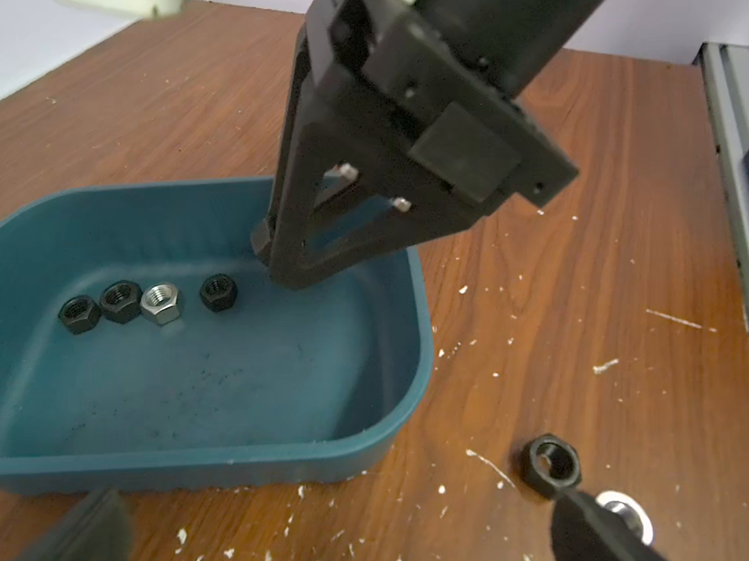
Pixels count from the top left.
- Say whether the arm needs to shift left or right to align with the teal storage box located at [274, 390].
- Left, judging by the image.
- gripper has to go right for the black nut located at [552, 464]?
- yes
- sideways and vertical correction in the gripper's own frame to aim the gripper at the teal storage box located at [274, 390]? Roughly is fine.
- It's 3 cm left and 9 cm down.
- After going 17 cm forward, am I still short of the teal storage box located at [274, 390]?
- no
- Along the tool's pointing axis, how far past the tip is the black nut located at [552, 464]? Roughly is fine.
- Still 9 cm.
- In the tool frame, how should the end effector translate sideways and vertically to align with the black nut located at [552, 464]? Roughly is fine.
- You'd move 11 cm right and 10 cm down.
